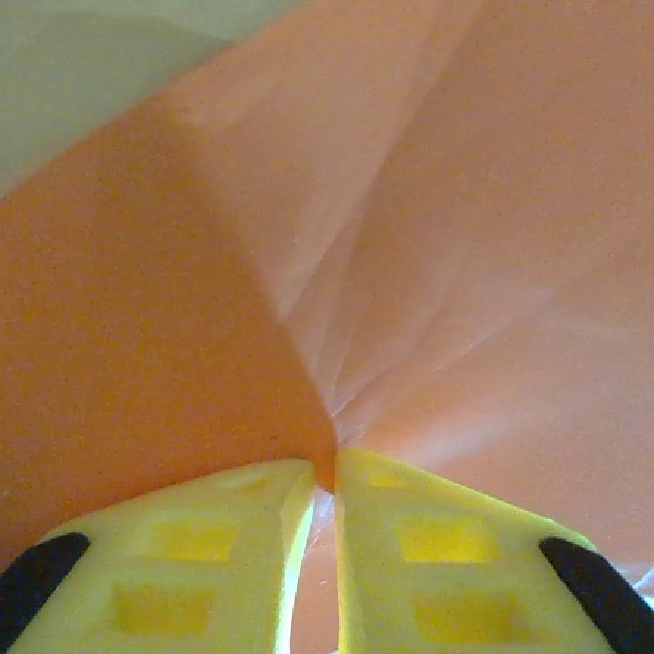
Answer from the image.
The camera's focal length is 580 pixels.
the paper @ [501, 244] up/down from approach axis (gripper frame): up by 3.9 cm
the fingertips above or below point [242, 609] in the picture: above
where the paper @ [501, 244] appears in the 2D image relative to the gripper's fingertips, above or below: above
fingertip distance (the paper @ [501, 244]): 4.8 cm
